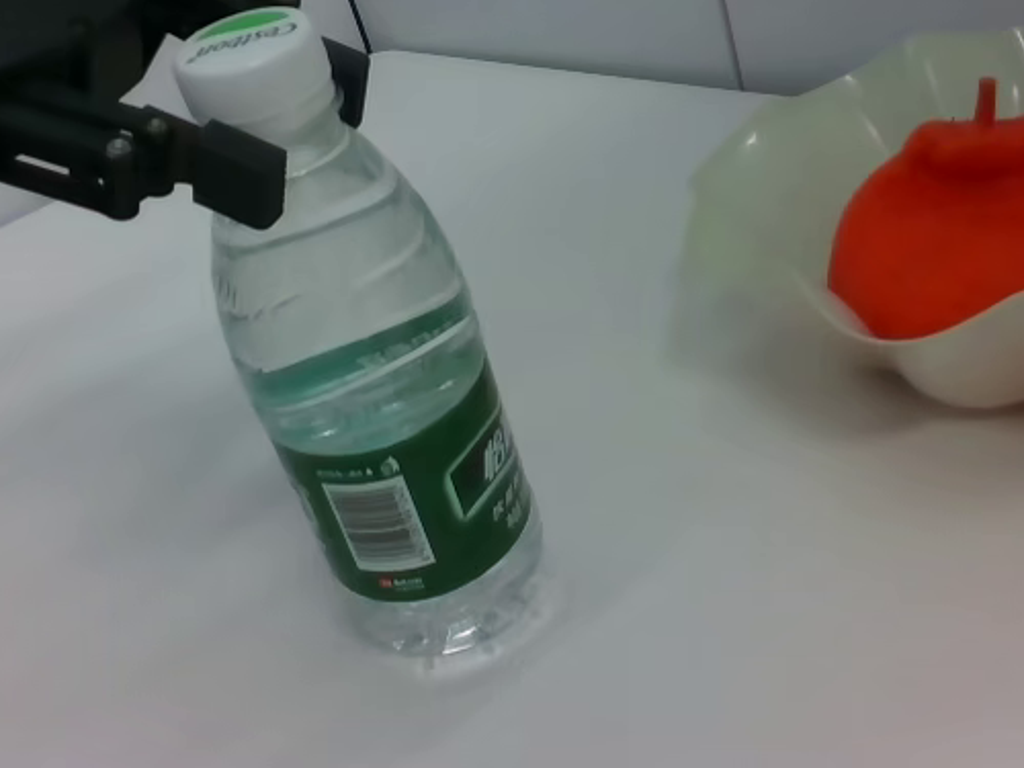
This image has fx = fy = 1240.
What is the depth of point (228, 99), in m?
0.28
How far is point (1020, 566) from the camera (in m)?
0.31
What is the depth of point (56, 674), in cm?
38.6
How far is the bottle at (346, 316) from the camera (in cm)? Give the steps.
True size ≈ 17.2 cm
Endpoints: (245, 13), (458, 652)
Apparent size = √((458 − 245)² + (652 − 13)²) = 674 px
Depth = focal length × true size / apparent size = 1240 × 17.2 / 674 = 31.6 cm
